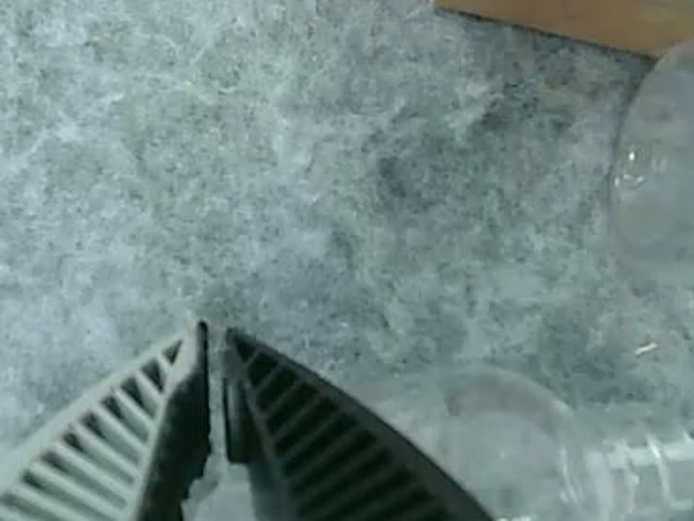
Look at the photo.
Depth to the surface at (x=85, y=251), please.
0.157m
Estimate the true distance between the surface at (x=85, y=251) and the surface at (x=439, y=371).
0.070m
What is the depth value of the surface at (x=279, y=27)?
0.169m
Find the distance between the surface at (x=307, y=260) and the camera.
0.162m
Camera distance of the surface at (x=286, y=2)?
0.170m
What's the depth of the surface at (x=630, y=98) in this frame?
0.176m
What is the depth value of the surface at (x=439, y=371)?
0.160m
